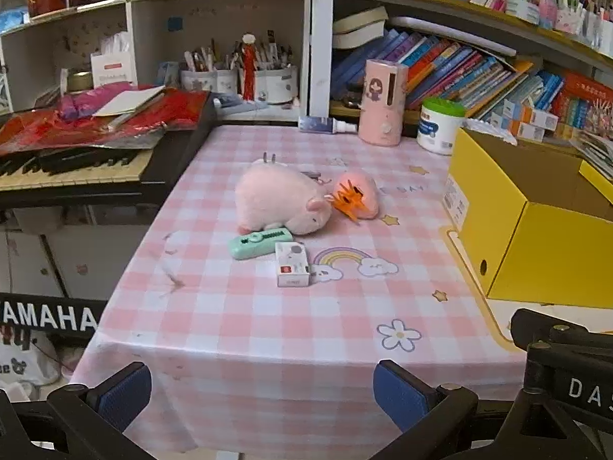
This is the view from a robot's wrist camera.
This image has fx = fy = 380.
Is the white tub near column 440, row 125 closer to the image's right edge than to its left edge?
Yes
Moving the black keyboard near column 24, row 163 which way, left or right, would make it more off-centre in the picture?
Left
